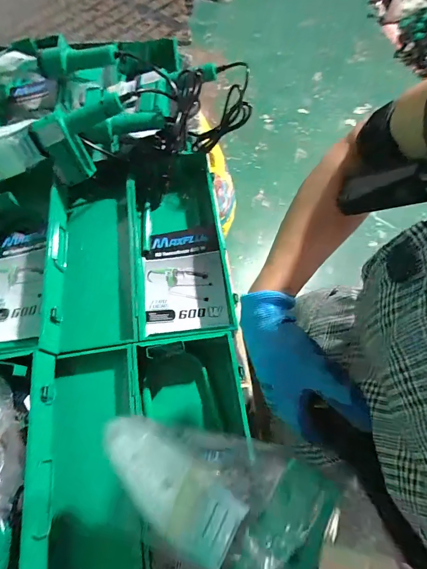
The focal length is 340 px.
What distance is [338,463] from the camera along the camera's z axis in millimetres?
300

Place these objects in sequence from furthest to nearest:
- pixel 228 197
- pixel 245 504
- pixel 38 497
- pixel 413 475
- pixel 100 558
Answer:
pixel 228 197 → pixel 100 558 → pixel 38 497 → pixel 245 504 → pixel 413 475

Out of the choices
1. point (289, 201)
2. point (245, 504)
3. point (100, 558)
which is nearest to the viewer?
point (245, 504)

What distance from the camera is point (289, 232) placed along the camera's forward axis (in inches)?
13.42

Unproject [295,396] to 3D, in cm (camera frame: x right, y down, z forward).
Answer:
(6.7, 9.5, 30.5)

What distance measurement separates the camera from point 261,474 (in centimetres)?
31.0

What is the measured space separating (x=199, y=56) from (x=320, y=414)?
1932mm

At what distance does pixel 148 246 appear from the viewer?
0.612 m

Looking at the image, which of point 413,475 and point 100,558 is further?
point 100,558

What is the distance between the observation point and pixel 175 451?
35.6 cm

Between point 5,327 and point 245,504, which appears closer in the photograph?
point 245,504

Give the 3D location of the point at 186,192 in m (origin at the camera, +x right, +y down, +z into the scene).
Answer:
(-0.060, -0.186, 0.654)

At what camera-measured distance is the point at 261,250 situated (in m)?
1.453

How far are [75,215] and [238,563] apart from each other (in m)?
0.562

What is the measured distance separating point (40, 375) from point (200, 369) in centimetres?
23.5

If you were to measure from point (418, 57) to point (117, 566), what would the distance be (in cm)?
260.1

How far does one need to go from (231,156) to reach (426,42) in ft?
4.671

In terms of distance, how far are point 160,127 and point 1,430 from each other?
550 mm

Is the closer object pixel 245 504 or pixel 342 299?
pixel 245 504

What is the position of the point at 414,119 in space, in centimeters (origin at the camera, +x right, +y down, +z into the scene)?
(16.0, -13.6, 28.6)

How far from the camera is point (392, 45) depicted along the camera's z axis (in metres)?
1.921

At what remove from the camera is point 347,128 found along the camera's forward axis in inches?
68.44

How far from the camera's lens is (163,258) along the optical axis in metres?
0.610
